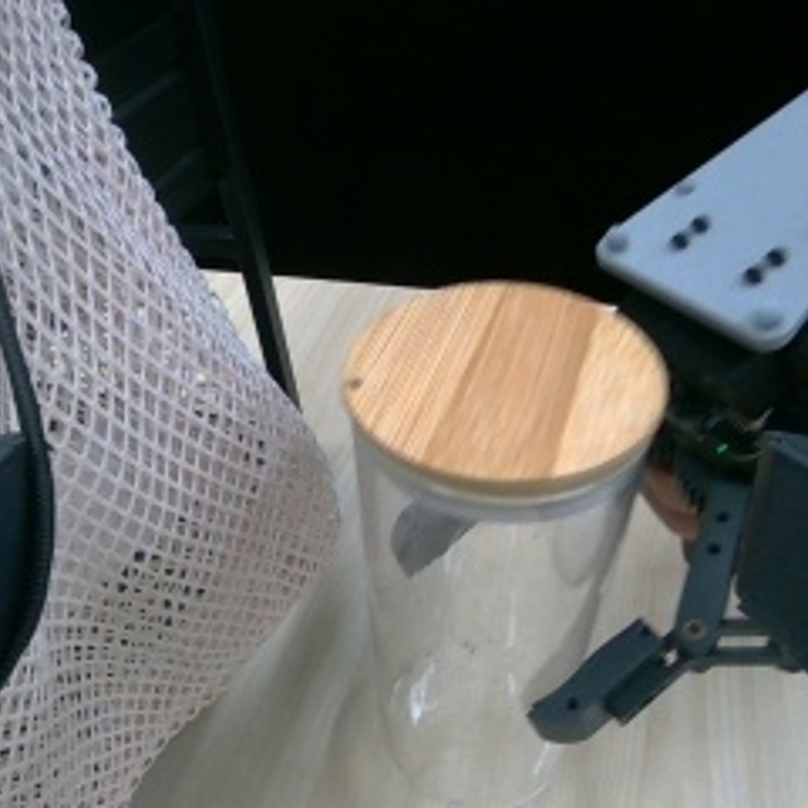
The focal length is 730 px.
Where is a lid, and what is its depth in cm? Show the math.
Location: (506, 378)
Endpoints: (345, 388), (664, 388)
Apparent span = 664 - 345 = 319 px
Real span: about 6.5 cm
Distance = focal length * real span / apparent span = 730 * 6.5 / 319 = 14.9 cm
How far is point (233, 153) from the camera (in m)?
0.299
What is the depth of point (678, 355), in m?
0.211
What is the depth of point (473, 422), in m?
0.144
